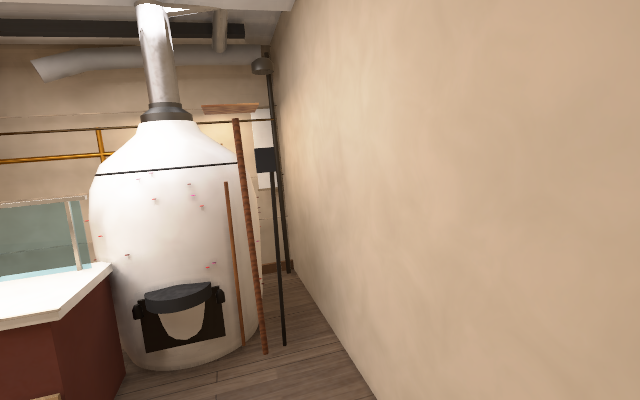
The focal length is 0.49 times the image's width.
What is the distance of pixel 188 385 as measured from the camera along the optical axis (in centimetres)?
248.1

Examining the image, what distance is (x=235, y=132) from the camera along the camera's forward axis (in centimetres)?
230.6

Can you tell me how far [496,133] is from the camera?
37.94 inches

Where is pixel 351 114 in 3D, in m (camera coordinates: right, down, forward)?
(0.195, -0.528, 2.018)

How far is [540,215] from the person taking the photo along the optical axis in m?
0.857

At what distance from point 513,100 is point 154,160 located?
239.2 cm

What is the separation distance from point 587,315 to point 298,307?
10.224 ft

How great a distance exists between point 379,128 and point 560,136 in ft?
3.157

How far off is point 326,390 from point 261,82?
12.869 feet

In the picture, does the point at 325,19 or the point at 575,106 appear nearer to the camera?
the point at 575,106

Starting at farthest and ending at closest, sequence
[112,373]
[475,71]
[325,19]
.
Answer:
[112,373], [325,19], [475,71]

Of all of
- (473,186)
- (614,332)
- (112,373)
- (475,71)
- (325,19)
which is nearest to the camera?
(614,332)

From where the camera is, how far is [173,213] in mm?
2437

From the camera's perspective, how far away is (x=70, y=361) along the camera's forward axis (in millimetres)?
1887

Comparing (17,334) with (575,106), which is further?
(17,334)

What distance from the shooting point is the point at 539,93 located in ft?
2.689

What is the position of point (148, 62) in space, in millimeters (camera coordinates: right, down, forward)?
(-1480, -1186, 2818)

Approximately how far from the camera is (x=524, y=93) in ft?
2.821

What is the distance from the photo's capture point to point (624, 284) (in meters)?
0.688

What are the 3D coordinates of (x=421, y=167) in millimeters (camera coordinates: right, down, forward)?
(422, -135, 1357)

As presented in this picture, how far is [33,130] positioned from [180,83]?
5.967 ft

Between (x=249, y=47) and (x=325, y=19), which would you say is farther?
(x=249, y=47)

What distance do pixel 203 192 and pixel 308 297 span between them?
76.33 inches
